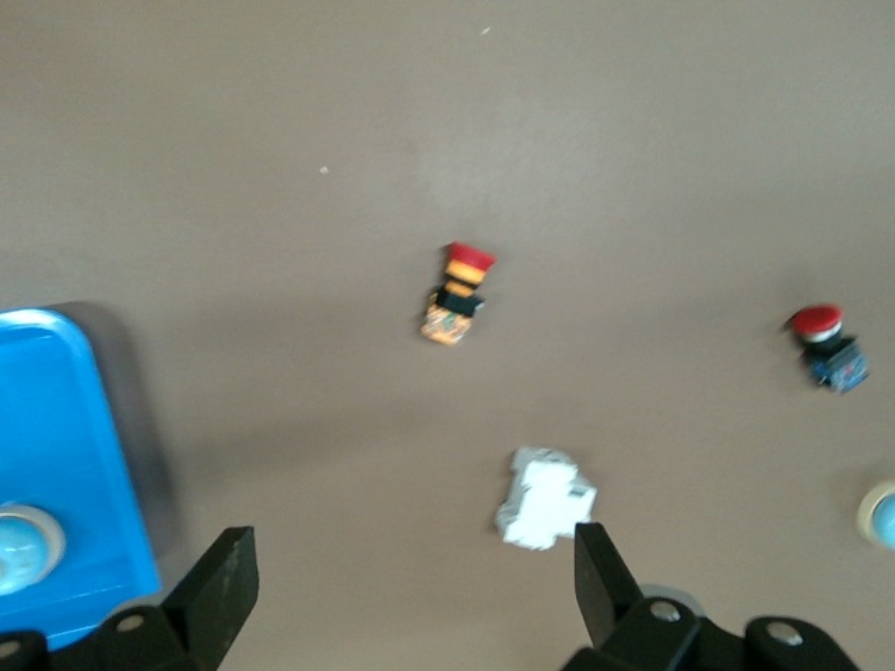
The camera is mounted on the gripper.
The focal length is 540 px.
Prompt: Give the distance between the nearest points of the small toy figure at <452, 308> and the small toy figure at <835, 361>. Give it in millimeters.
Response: 290

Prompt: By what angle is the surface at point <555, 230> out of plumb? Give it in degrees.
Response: 90

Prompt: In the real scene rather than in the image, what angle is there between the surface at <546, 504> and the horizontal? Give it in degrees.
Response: 2

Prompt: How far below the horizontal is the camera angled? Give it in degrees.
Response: 77

